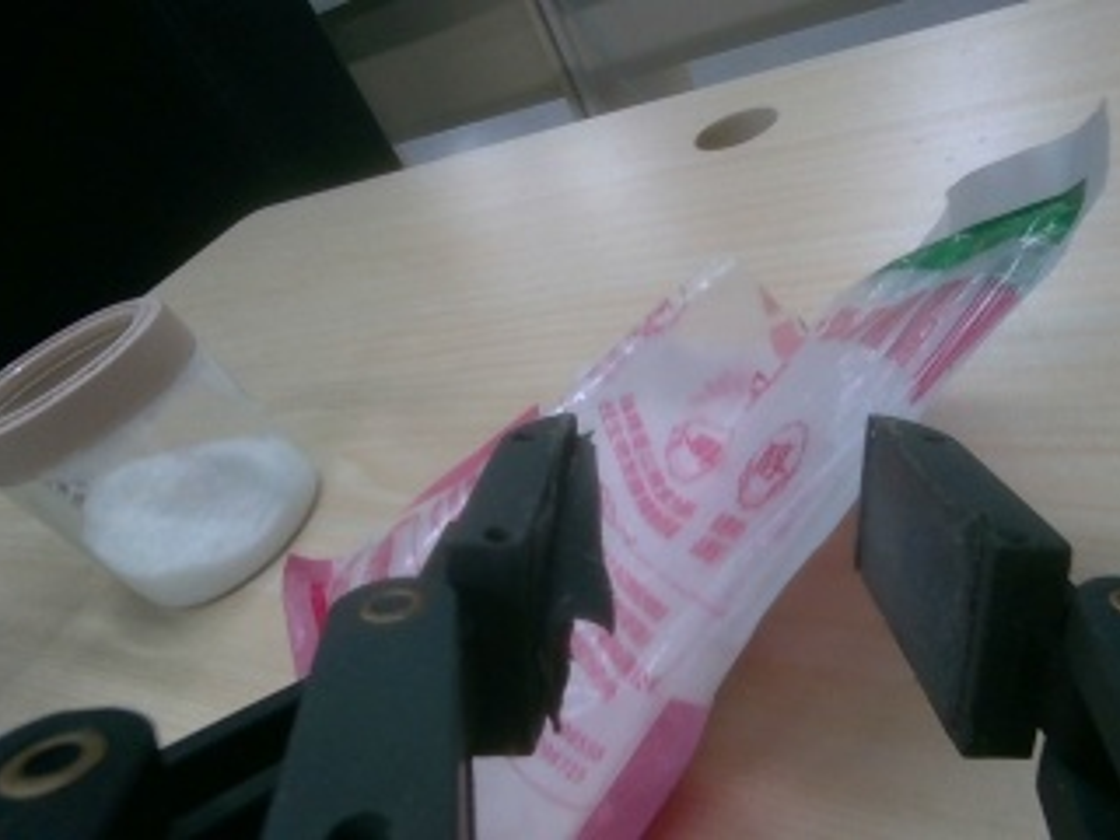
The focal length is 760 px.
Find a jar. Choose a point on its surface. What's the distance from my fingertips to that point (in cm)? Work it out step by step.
Where the fingertips would meet: pixel (709, 464), depth ≈ 11.2 cm
Jar: pixel (113, 428), depth ≈ 24.3 cm
Ahead = object depth - fingertip depth = 24.3 - 11.2 = 13.1 cm
Right of the fingertips ≈ -18.1 cm
Down from the fingertips ≈ -0.4 cm
Straight-line distance = √(ahead² + right² + down²) = √(13.1² + (-18.1)² + (-0.4)²) = 22.3 cm
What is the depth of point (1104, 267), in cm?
23.6
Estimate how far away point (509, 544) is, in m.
0.072
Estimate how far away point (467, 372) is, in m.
0.339
